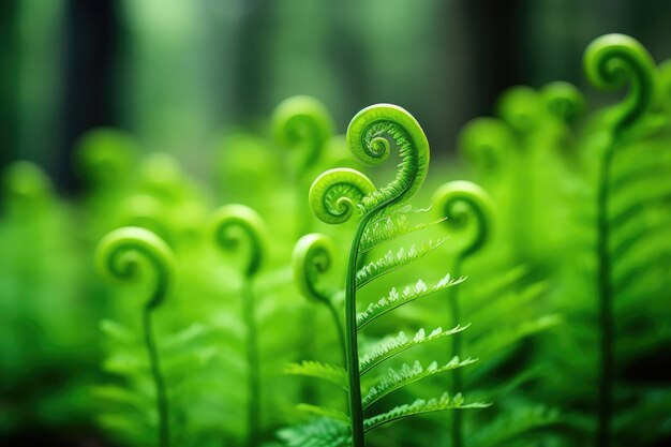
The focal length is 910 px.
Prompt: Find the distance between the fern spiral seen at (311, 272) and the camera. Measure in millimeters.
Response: 432 millimeters.

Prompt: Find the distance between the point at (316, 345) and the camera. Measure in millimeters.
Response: 566 millimeters.

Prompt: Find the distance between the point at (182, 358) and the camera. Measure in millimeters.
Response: 503 millimeters.

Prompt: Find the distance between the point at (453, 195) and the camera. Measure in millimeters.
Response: 472 millimeters.

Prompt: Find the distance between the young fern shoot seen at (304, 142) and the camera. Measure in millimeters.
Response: 556 millimeters.

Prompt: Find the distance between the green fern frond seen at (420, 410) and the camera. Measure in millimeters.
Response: 408 millimeters.

